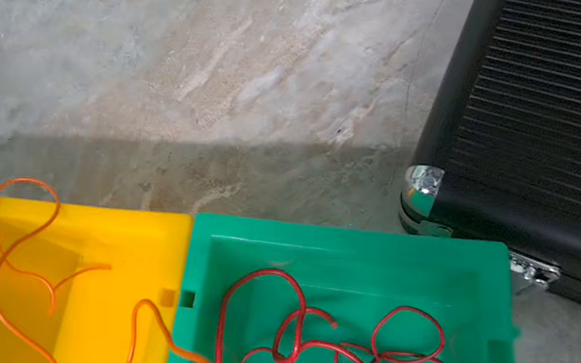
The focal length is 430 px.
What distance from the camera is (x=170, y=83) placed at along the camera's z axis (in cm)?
31.4

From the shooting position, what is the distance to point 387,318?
215mm

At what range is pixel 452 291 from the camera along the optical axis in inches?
7.24

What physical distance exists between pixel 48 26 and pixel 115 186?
177mm

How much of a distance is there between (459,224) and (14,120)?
1.084 ft

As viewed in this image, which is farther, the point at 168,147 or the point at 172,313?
the point at 168,147

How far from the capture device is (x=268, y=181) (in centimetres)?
27.2

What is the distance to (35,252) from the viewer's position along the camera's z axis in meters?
0.226

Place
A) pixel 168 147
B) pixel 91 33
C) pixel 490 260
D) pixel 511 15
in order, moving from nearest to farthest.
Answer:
pixel 490 260 < pixel 511 15 < pixel 168 147 < pixel 91 33

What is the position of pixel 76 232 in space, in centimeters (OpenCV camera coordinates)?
(-10.8, 2.4, 20.6)

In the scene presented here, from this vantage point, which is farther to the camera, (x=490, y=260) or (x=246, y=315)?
(x=246, y=315)

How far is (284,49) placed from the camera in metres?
0.307

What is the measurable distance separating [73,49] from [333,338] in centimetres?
29.6

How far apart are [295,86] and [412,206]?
12.8 centimetres

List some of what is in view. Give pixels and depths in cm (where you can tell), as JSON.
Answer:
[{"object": "orange strand", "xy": [197, 362]}, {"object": "green bin", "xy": [350, 240], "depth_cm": 17.1}]

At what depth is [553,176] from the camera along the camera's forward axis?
18.4cm

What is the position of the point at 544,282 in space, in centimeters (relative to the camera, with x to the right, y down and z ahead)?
(10.0, 3.8, 19.1)

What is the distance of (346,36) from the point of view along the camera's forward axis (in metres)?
0.302
